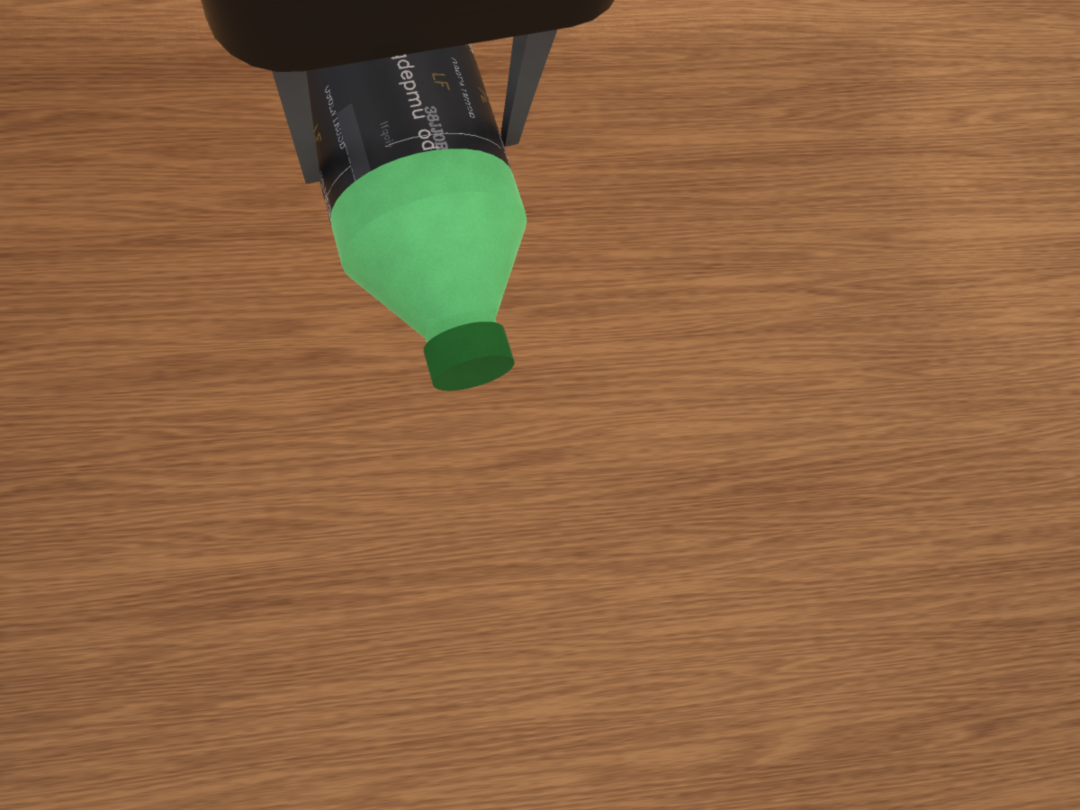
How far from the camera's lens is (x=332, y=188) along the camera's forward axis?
35.9 centimetres

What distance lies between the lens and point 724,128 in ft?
4.517

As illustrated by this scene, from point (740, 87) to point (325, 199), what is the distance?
1151 mm

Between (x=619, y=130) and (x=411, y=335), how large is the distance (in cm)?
40.6

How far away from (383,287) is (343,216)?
28mm

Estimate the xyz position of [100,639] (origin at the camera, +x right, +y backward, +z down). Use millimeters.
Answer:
(-463, -1068, 247)

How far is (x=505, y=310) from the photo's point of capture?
49.16 inches

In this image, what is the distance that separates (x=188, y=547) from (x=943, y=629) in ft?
2.858

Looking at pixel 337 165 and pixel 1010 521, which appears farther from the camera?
pixel 1010 521

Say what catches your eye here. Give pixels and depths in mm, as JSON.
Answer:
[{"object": "bottle", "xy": [423, 201], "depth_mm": 339}]

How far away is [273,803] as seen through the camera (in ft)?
3.412

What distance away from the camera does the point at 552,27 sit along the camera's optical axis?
28.3cm

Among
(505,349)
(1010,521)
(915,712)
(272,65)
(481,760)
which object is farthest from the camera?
(1010,521)

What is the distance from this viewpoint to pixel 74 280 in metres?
1.188

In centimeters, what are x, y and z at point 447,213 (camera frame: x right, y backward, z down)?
(-3.1, -34.2, -6.5)

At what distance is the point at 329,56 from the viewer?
26.7 centimetres

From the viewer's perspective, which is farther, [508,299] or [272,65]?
[508,299]

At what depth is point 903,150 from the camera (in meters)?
1.404
